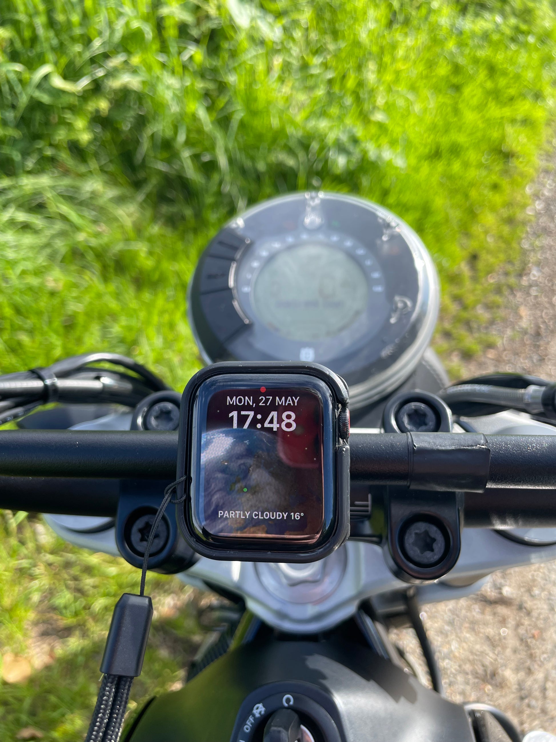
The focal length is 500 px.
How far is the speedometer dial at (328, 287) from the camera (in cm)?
25.1
